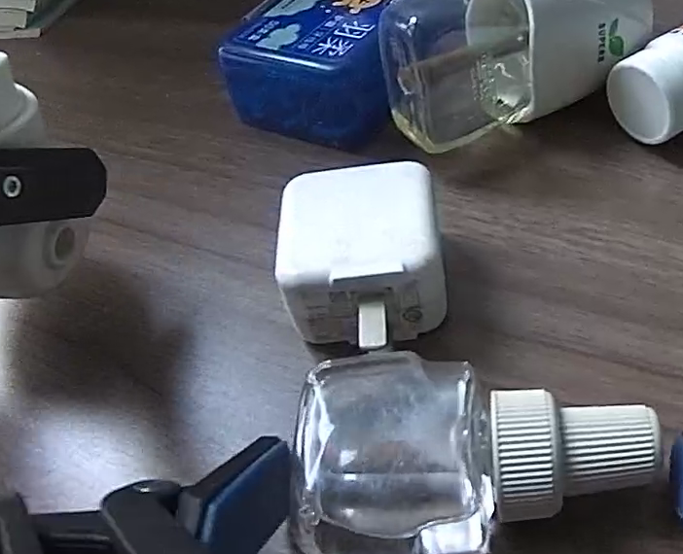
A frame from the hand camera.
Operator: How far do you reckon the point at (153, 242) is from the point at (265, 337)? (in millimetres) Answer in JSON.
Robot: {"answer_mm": 59}
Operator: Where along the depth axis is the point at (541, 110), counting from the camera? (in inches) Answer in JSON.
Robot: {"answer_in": 8.6}
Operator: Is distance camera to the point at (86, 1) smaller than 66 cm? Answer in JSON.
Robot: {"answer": true}
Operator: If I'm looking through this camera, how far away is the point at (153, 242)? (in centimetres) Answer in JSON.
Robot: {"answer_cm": 23.0}
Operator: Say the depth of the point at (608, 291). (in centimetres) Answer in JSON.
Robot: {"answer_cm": 18.6}
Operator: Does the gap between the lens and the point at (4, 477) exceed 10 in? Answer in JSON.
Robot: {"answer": false}
